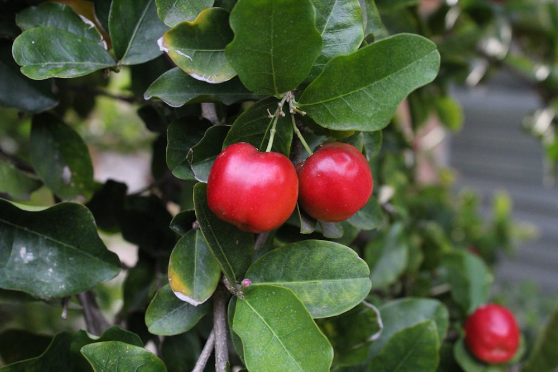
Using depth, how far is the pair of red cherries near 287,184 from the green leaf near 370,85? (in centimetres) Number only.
3.2
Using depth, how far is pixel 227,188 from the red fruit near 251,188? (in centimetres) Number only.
0.6
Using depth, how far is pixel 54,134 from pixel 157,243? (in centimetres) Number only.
5.2
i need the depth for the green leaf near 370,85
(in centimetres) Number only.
17.1
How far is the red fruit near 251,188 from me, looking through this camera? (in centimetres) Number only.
16.9
